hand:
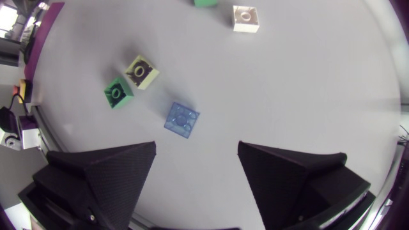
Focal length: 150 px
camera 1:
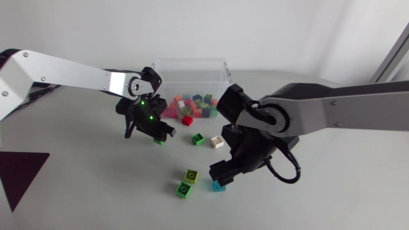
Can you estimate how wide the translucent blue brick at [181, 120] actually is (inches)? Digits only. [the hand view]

1.2

